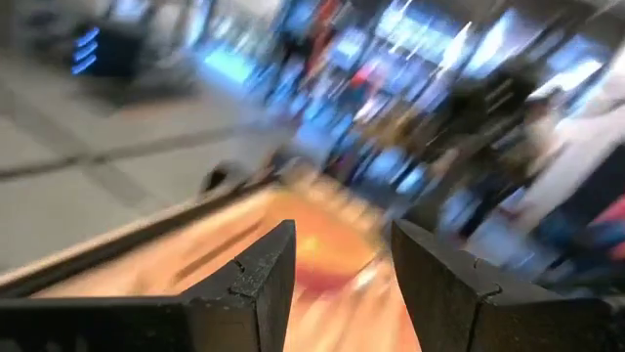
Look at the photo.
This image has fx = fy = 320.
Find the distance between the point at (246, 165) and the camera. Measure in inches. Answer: Approximately 112.9 in.
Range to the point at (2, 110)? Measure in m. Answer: It's roughly 2.120 m from the lens.
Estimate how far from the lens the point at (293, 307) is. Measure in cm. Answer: That's 50.7 cm.
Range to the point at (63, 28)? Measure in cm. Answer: I'd estimate 298.8 cm.
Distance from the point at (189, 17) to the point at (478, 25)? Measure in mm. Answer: My estimate is 3594 mm.
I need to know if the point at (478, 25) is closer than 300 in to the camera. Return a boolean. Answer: true
